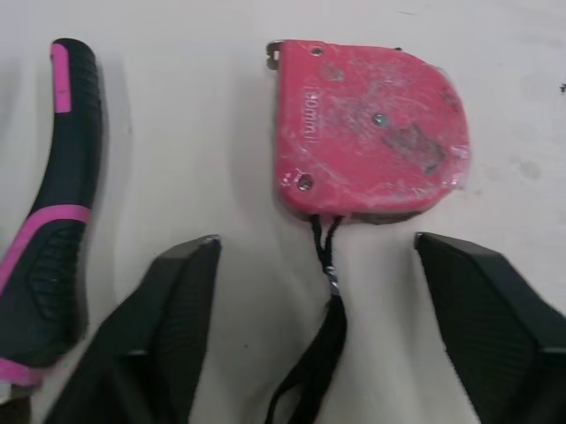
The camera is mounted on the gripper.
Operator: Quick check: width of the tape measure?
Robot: 6 cm.
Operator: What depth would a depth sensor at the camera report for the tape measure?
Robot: 11 cm.
